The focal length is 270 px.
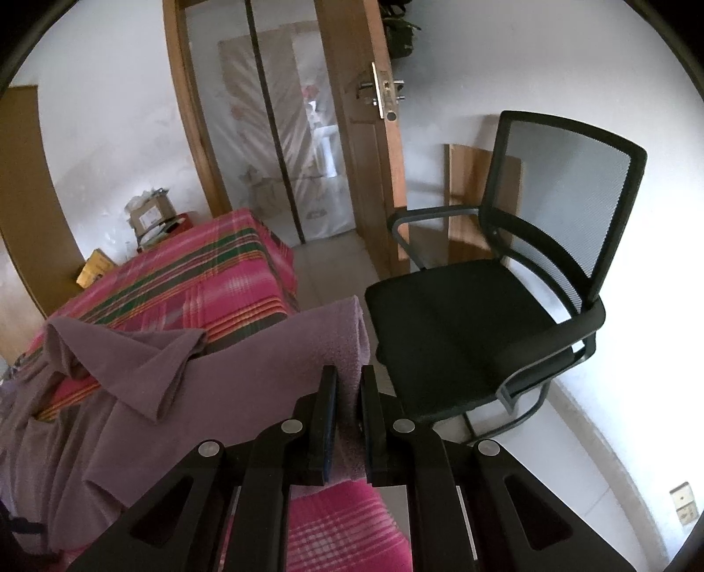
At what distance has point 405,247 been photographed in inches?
29.90

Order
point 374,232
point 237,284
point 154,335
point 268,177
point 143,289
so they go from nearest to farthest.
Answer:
point 154,335, point 237,284, point 143,289, point 374,232, point 268,177

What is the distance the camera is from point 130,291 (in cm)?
37.2

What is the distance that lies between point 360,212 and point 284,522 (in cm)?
165.0

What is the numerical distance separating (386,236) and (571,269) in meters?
0.720

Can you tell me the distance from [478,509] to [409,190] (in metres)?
1.356

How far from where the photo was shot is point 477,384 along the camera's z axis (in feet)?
1.560

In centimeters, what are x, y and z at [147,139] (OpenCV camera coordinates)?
(-104.9, -83.8, 90.7)

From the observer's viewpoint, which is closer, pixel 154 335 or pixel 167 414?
pixel 167 414

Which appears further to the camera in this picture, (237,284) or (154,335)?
(237,284)

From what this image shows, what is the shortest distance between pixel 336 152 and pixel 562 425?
6.225 feet

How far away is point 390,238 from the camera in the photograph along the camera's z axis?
96.7 centimetres

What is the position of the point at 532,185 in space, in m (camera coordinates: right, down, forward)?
(0.471, -0.304, 0.539)

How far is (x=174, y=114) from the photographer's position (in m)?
0.895

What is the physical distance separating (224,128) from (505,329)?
1.714 metres

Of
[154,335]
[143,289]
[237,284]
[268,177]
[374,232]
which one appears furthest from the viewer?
[268,177]

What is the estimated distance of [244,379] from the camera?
0.515 ft

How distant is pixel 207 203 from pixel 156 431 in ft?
4.654

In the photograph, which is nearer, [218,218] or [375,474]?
[375,474]

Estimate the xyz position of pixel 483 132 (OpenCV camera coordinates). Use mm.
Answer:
(437, -560, 686)

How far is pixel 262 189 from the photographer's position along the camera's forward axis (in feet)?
5.192

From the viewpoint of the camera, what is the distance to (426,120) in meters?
0.904

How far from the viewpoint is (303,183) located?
5.445ft
